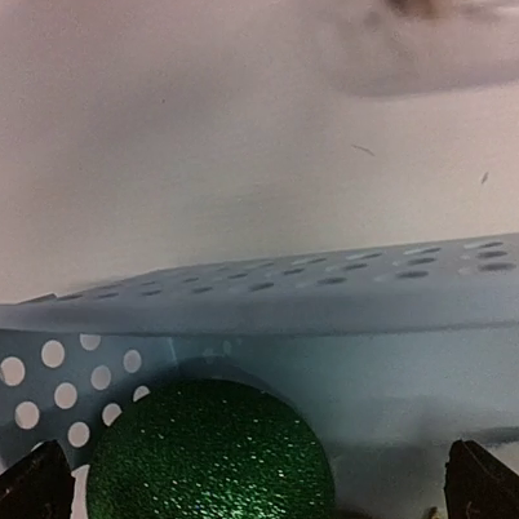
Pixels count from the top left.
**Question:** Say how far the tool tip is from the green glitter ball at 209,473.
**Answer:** 0.016 m

